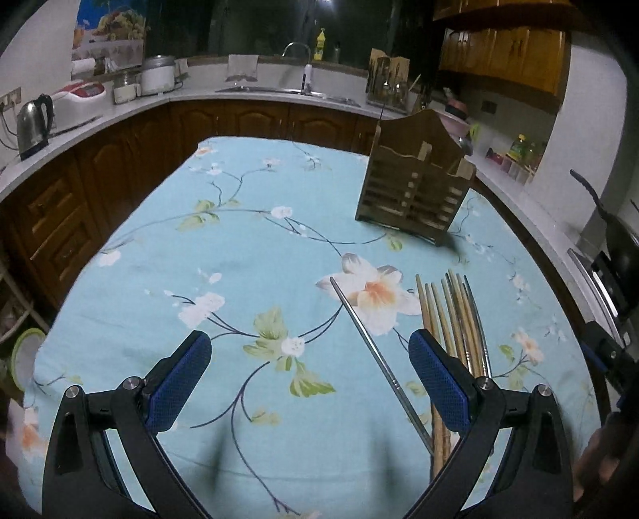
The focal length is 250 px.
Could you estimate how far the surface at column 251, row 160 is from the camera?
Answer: 18.1 in or so.
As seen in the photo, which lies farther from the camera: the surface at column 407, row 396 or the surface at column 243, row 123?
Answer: the surface at column 243, row 123
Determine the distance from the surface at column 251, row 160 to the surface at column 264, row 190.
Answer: Approximately 5.2 in.
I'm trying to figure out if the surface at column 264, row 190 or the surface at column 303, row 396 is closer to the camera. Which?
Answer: The surface at column 303, row 396 is nearer.
